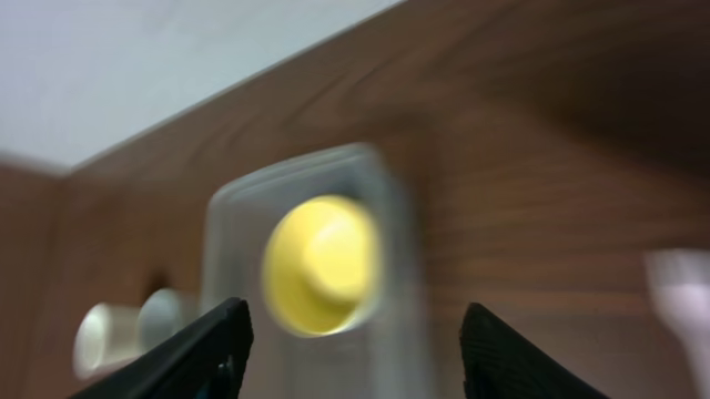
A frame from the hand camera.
Q: camera to pixel [456, 16] distance pls
(Unit: cm) No need to be exact. Digits only.
A: 36
Q: Depth-wise, which is further back, pixel [70, 355] or pixel [296, 69]?
A: pixel [70, 355]
Q: From the camera's viewpoint, is pixel [51, 261] closer in than pixel [215, 32]? True or false?
A: False.
Q: How far does the camera sit from pixel [151, 24]? (Unit: cm) No need to be exact. Digits only.
A: 41
Q: Taking depth into account, what's the distance between pixel [456, 16] and pixel [296, 69]? (Unit: cm) No need to be exact. Digits only.
A: 21
